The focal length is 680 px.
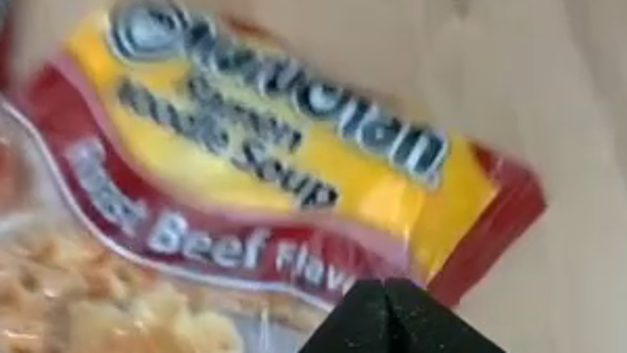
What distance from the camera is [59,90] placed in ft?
0.579

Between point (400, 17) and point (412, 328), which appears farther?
point (400, 17)

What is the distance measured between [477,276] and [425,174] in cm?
3.3

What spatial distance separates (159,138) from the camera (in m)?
0.164

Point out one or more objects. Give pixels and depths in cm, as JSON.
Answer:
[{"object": "red-and-yellow roast beef packet", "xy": [249, 224], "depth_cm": 15.3}]

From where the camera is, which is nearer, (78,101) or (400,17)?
(78,101)

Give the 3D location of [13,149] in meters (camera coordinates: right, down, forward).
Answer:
(-0.076, -0.007, 0.172)

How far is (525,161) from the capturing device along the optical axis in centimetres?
18.8

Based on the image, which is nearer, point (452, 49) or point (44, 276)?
point (44, 276)

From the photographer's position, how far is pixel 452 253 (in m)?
0.159

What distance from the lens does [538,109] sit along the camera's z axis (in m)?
0.195

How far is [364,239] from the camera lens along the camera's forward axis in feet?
0.493

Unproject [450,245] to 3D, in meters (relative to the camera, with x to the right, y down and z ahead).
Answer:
(0.032, 0.016, 0.158)

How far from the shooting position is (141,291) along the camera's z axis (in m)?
0.148

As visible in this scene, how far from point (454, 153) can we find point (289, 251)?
0.047 metres

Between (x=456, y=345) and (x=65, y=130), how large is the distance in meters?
0.125

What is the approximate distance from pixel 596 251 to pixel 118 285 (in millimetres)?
119

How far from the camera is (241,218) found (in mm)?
153
